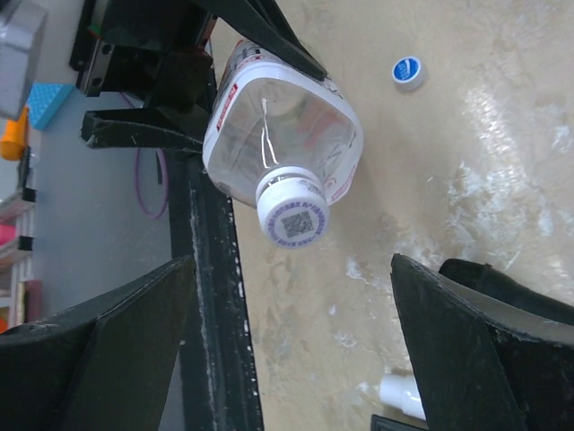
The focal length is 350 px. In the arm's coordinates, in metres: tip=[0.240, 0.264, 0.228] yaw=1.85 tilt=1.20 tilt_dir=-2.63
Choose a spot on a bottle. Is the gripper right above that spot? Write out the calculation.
Bottle: pixel (283, 141)
Going straight down, the gripper lands at: (408, 290)
Offset right in the picture ≈ -0.003 m
Offset up in the picture ≈ 0.057 m
Picture right, in the arm's axes = (cos(yaw), sin(yaw)) = (cos(1.85), sin(1.85)) = (-0.276, 0.961)
Picture up, in the arm's axes = (-sin(yaw), cos(yaw)) = (-0.961, -0.276)
Move = offset right × picture right + offset up × picture up = -0.003 × (-0.276, 0.961) + 0.057 × (-0.961, -0.276) = (-0.054, -0.019) m
Goal = tip + move = (0.240, 0.264) + (-0.054, -0.019) = (0.186, 0.245) m
Distance to move = √((-0.054)² + (-0.019)²) = 0.057 m
Lined up (within 0.02 m)? 0.057 ≥ 0.02, so no
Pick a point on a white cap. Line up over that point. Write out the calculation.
White cap: pixel (291, 206)
Going straight down, the gripper lands at: (408, 290)
Offset right in the picture ≈ 0.008 m (measured parallel to the ground, though from here the point appears left of the landing spot)
Offset up in the picture ≈ 0.021 m
Picture right, in the arm's axes = (cos(yaw), sin(yaw)) = (cos(1.85), sin(1.85)) = (-0.276, 0.961)
Picture up, in the arm's axes = (-sin(yaw), cos(yaw)) = (-0.961, -0.276)
Move = offset right × picture right + offset up × picture up = 0.008 × (-0.276, 0.961) + 0.021 × (-0.961, -0.276) = (-0.022, 0.002) m
Goal = tip + move = (0.240, 0.264) + (-0.022, 0.002) = (0.218, 0.266) m
Distance to move = √((-0.022)² + 0.002²) = 0.022 m
Lined up already (within 0.02 m)? 0.022 ≥ 0.02, so no
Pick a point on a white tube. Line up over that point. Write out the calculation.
White tube: pixel (399, 391)
Going straight down, the gripper lands at: (408, 290)
Offset right in the picture ≈ -0.008 m
Offset up in the picture ≈ -0.083 m
Picture right, in the arm's axes = (cos(yaw), sin(yaw)) = (cos(1.85), sin(1.85)) = (-0.276, 0.961)
Picture up, in the arm's axes = (-sin(yaw), cos(yaw)) = (-0.961, -0.276)
Move = offset right × picture right + offset up × picture up = -0.008 × (-0.276, 0.961) + (-0.083) × (-0.961, -0.276) = (0.082, 0.015) m
Goal = tip + move = (0.240, 0.264) + (0.082, 0.015) = (0.322, 0.279) m
Distance to move = √(0.082² + 0.015²) = 0.083 m
Lined up already (within 0.02 m)? 0.083 ≥ 0.02, so no
